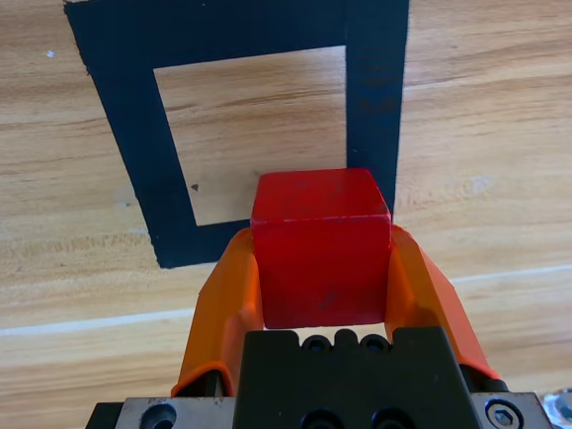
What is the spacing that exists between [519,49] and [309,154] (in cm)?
7.9

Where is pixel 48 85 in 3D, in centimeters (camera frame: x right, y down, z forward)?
(-7.7, -4.2, 12.7)

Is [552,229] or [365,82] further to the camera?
[552,229]

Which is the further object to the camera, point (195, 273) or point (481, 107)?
point (195, 273)

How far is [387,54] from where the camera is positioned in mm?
127

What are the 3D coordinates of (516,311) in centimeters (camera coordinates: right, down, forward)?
(12.3, 5.2, 20.2)

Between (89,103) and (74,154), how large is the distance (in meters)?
0.021

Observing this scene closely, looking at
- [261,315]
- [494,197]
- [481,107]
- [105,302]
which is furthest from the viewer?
[105,302]

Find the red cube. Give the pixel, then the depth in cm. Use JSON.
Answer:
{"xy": [322, 245], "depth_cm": 11.1}

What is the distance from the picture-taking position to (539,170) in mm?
154

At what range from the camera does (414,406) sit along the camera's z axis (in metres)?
0.064

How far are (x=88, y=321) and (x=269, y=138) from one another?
0.128m

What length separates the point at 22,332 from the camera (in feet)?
0.622

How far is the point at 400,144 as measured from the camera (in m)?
0.145

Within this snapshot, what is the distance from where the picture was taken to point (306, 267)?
11.5cm

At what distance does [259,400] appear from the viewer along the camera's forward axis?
0.217ft

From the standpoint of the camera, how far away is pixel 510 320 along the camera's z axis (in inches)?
8.10
